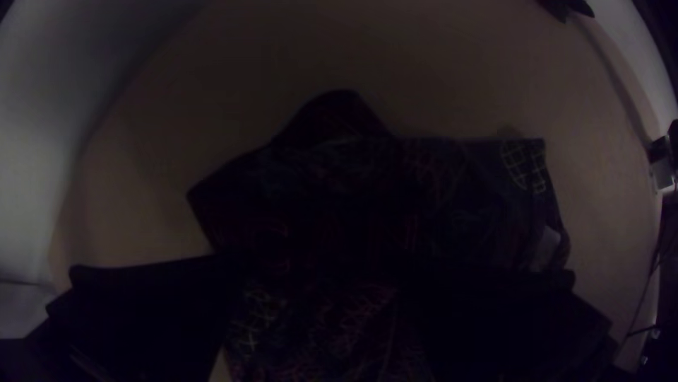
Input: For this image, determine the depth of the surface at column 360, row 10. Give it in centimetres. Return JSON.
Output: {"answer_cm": 18.3}
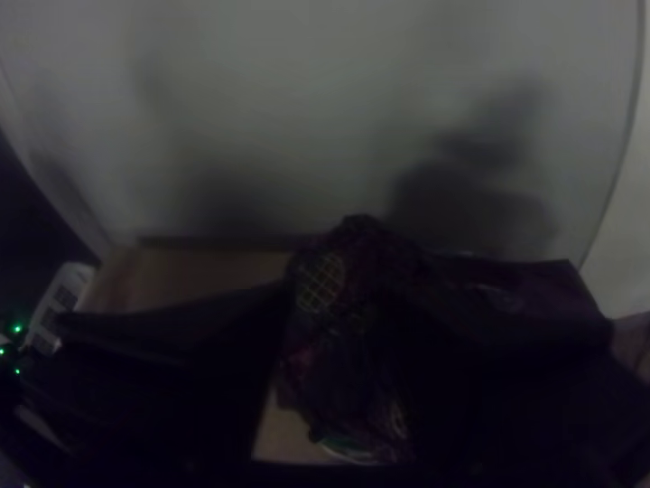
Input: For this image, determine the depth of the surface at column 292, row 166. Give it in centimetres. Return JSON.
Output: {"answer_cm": 62.2}
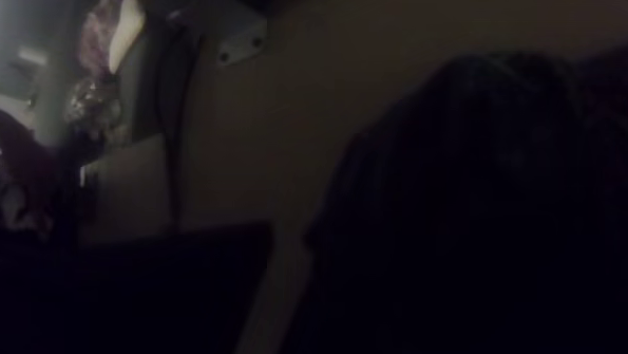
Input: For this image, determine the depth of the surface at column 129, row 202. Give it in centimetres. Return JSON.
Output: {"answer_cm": 38.6}
